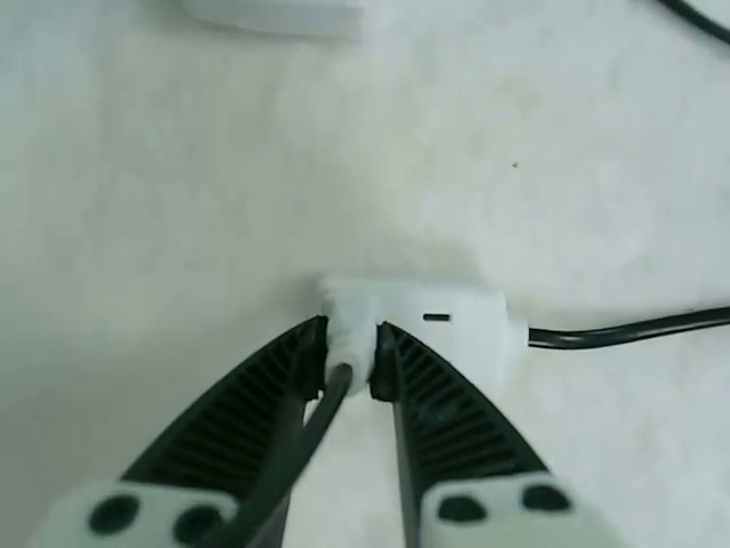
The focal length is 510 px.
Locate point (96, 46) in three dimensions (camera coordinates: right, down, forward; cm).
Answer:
(-7.9, -6.5, 14.6)

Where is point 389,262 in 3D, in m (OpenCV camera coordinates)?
(0.004, -0.004, 0.151)

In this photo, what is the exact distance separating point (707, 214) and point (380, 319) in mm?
103

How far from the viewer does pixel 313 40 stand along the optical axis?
0.485 ft

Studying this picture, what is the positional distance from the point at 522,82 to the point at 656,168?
0.154ft

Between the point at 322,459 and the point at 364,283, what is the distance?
0.177ft

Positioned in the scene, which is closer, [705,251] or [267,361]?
[267,361]

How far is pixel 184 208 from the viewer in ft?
0.488

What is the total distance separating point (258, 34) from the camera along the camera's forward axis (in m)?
0.147

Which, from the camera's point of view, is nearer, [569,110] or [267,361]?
[267,361]

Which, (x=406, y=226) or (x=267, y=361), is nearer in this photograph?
(x=267, y=361)

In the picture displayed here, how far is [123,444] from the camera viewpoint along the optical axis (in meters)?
0.151

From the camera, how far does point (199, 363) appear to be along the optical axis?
5.93 inches

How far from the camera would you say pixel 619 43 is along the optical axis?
15.0 centimetres

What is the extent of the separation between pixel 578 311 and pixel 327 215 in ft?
0.261

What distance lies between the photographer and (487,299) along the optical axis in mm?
146

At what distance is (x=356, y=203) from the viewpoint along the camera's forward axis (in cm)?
15.0

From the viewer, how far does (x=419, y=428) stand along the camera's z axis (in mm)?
97

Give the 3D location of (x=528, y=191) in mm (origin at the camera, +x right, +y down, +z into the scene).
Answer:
(45, -24, 151)

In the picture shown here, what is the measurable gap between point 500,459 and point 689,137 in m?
0.120

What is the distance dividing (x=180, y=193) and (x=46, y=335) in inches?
2.22
